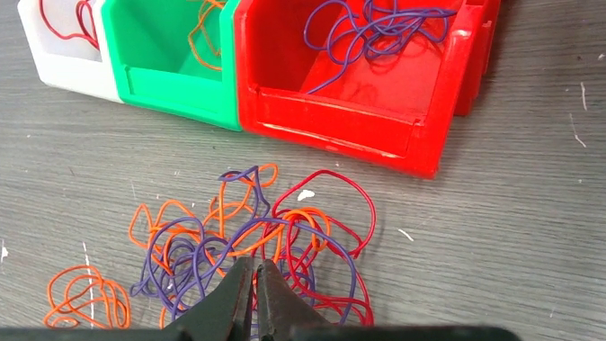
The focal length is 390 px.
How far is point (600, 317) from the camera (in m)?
0.16
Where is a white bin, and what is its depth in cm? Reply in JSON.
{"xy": [73, 67], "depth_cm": 32.9}
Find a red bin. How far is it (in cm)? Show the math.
Location: (378, 116)
Edge pixels: (237, 89), (478, 89)
Size in the image = 478 − 237 = 241 px
Actual size ≈ 12.7 cm
Depth = focal length × actual size / size in the image = 390 × 12.7 / 241 = 20.6 cm
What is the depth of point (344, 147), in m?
0.21
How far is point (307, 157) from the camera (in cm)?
25.3
